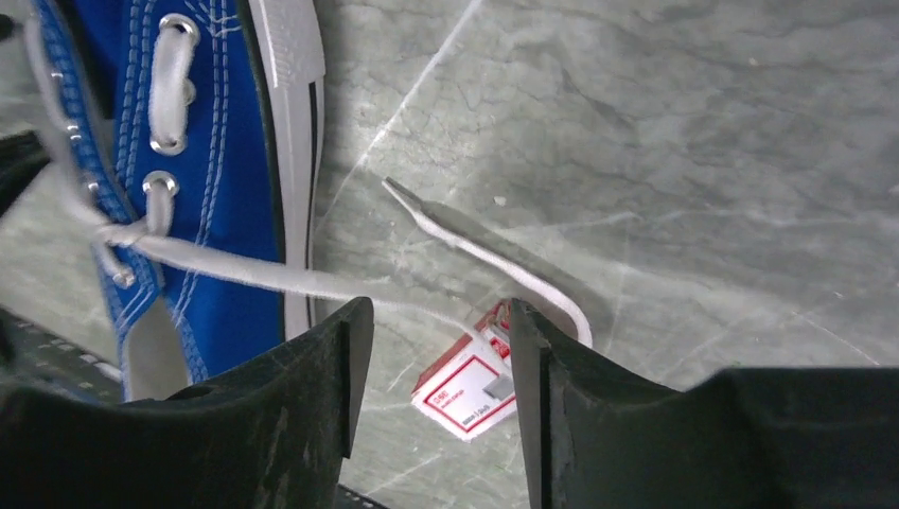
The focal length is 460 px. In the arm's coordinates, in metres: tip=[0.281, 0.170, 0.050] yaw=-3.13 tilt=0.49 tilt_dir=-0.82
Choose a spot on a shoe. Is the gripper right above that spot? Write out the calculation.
Shoe: at (179, 80)
Where the gripper would land: (480, 250)
Error right in the picture ≈ -0.079 m
Error up in the picture ≈ 0.068 m
Picture right, in the arm's axes = (cos(yaw), sin(yaw)) = (cos(-3.13), sin(-3.13)) = (-1.000, -0.012)
Picture up, in the arm's axes = (-sin(yaw), cos(yaw)) = (0.012, -1.000)
Move = error right * picture right + error up * picture up = -0.079 * (-1.000, -0.012) + 0.068 * (0.012, -1.000) = (0.080, -0.067) m
Target = tip + move = (0.281, 0.170) + (0.080, -0.067) = (0.361, 0.103) m
Distance to move = sqrt(0.080^2 + (-0.067)^2) = 0.104 m
Lined up (within 0.02 m)? 0.104 >= 0.02, so no
